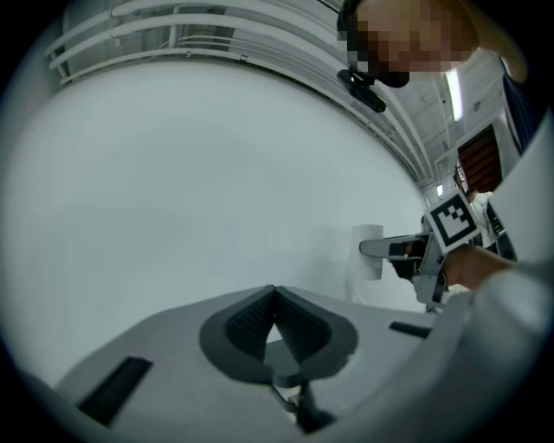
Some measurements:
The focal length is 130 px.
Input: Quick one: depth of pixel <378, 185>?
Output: It's 0.590 m away.
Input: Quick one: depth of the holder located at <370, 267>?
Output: It's 0.202 m away.
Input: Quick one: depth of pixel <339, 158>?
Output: It's 0.475 m away.
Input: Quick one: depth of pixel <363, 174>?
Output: It's 0.539 m away.
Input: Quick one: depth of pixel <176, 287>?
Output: It's 0.143 m away.
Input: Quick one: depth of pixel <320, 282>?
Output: It's 0.244 m away.
